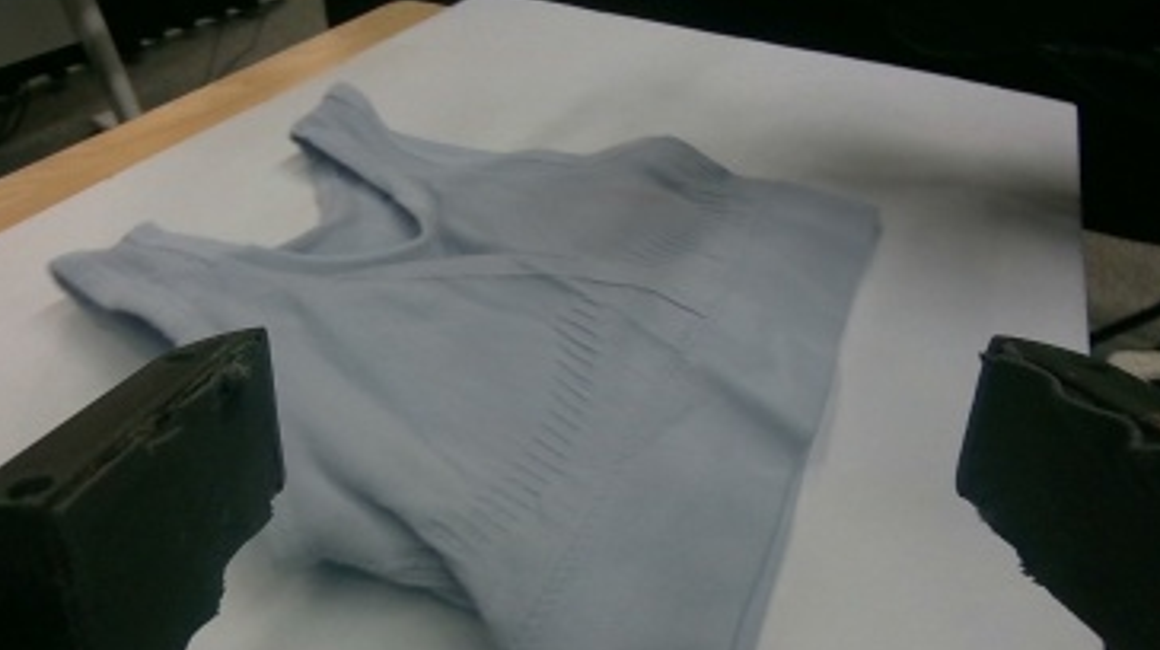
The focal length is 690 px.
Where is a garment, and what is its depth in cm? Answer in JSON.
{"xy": [552, 320], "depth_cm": 26.4}
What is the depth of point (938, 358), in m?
0.302
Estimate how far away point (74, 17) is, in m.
1.531
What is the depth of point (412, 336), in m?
0.251
